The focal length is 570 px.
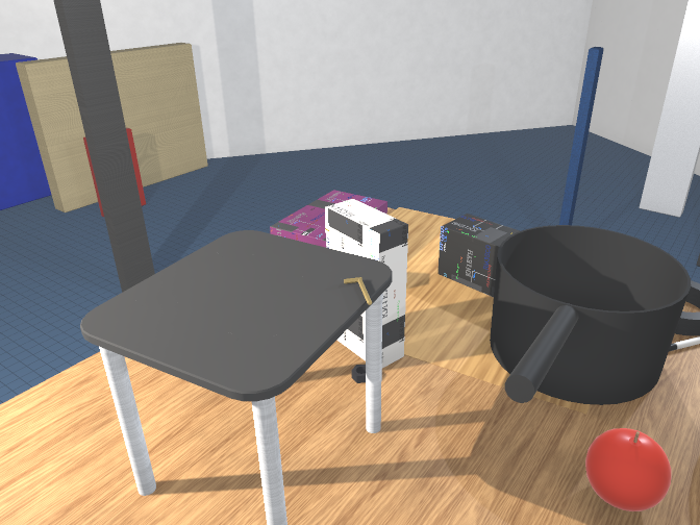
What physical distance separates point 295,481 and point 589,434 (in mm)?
283

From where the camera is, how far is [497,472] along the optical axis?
0.51 meters

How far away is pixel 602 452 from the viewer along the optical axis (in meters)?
0.46

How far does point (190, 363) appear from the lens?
0.38 m

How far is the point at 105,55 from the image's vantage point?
1.66m

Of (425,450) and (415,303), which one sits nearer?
(425,450)

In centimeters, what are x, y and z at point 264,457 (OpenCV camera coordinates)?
(-5.7, 13.0, 38.6)

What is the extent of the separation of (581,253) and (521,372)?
35.8 centimetres

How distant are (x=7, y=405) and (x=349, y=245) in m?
0.38

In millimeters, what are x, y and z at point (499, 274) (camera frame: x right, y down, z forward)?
(162, 13, 616)

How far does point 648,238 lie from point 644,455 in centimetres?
212.2

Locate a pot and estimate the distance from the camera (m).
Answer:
[598, 339], 0.541 m

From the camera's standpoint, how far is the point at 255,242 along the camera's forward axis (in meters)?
0.53

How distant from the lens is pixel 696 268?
6.785ft

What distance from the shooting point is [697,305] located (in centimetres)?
73.9

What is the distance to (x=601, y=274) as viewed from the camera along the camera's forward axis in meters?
0.71
